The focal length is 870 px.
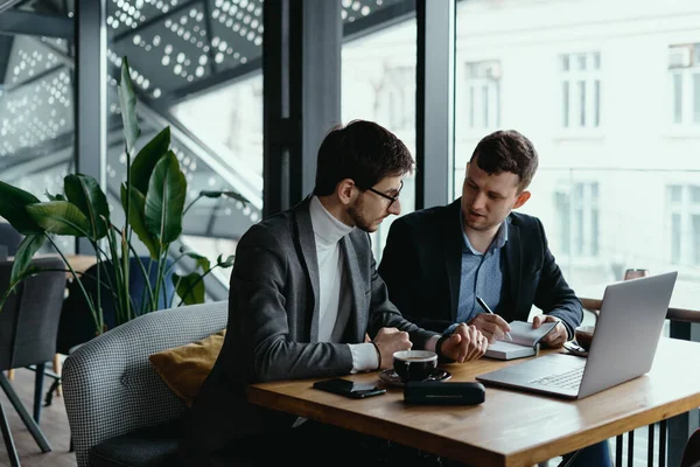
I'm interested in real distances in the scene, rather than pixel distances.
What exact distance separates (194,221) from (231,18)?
1.34m

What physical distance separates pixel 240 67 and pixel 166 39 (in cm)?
85

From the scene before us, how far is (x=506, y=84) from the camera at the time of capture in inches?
175

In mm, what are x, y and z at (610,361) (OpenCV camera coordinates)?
(533, 261, 1780)

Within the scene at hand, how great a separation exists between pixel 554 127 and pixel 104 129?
3256mm

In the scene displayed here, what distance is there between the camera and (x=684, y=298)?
2.83 meters

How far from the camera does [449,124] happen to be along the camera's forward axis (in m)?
3.33

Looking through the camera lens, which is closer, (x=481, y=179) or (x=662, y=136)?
(x=481, y=179)

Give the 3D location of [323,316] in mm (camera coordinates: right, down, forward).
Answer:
(-65, 207, 2164)

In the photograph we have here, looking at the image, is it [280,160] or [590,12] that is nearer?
[280,160]

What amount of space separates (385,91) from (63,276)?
1.60 meters

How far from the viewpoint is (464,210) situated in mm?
2553

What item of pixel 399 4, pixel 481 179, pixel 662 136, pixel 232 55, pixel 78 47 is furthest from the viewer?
pixel 78 47

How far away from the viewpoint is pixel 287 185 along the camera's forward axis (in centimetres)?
361

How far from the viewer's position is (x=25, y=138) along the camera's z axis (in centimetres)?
656

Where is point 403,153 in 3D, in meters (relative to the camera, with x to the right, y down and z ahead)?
(0.13, -0.20, 2.13)

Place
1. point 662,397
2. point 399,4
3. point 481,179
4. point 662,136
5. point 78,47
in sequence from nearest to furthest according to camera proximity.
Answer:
point 662,397 < point 481,179 < point 399,4 < point 662,136 < point 78,47

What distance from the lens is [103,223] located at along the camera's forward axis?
3402 millimetres

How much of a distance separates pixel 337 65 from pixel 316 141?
33 cm

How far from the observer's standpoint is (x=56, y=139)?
21.2 ft

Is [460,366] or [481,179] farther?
[481,179]

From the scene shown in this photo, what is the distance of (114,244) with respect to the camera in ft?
11.5

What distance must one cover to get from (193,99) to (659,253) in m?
2.91
